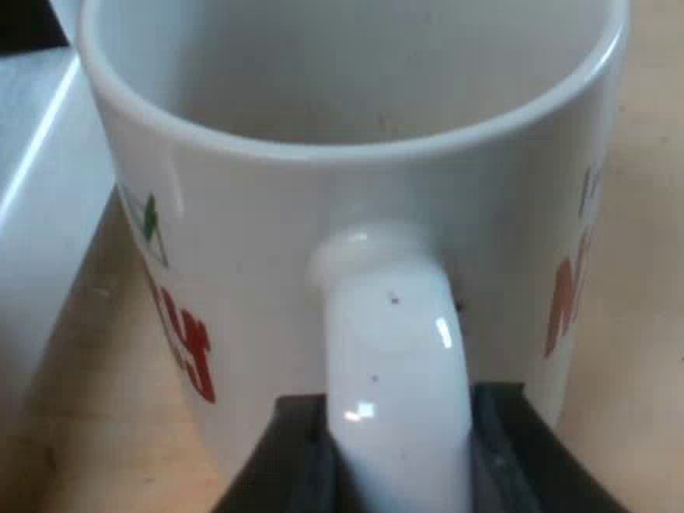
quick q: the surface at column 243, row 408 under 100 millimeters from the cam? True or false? False
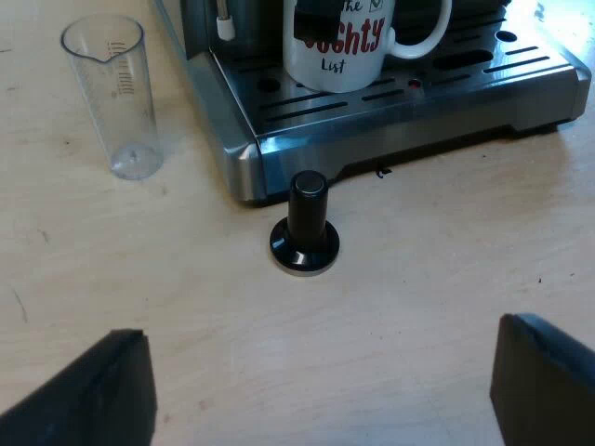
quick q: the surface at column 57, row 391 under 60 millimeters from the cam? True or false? False
